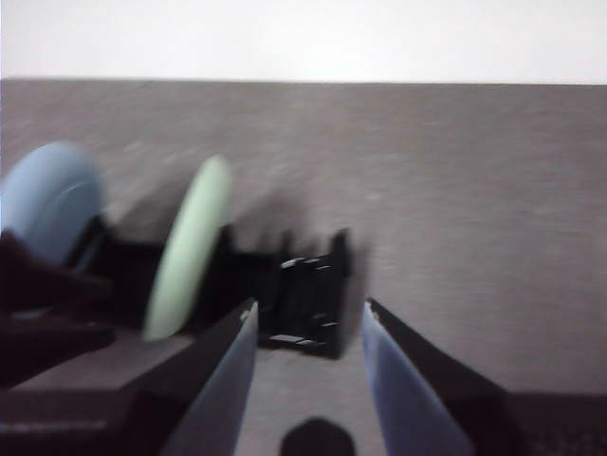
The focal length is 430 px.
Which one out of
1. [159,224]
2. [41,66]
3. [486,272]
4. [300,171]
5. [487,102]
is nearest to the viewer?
[486,272]

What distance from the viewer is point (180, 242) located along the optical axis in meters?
0.343

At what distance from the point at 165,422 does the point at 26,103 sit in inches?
38.00

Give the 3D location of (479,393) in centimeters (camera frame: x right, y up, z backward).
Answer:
(3.1, -3.0, -7.8)

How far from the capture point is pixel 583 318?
451 millimetres

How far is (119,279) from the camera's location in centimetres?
53.1

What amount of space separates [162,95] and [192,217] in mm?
544

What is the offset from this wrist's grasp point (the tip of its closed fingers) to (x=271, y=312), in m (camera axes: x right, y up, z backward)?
(-0.043, -0.067, -0.334)

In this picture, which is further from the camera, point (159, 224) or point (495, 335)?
point (159, 224)

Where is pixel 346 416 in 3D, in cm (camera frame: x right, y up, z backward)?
(3.4, -18.3, -41.4)

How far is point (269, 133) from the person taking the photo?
0.701 metres

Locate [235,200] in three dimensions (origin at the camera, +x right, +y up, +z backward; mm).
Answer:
(-108, 37, -612)

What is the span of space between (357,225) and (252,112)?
31.2cm

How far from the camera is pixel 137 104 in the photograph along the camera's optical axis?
79.2 cm

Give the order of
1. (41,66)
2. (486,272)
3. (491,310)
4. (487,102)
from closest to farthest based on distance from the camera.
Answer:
(491,310), (486,272), (487,102), (41,66)

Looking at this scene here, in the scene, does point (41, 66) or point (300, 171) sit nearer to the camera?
point (300, 171)

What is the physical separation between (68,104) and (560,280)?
0.855 m

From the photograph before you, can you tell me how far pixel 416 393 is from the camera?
8.6 cm

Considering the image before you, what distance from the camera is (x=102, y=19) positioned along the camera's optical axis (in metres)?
0.767

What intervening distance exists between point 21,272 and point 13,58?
2.626 feet

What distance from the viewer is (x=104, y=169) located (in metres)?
0.682

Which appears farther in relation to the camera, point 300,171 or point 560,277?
point 300,171

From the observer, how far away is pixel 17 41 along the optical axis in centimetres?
82.7

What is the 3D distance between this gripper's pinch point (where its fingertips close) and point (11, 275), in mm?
241

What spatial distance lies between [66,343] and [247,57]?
2.124ft

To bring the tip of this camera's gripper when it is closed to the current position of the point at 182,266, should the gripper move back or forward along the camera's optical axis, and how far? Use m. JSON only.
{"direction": "forward", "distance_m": 0.217}

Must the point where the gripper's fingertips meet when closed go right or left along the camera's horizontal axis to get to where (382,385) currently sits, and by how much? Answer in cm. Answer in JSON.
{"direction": "right", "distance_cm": 1.8}
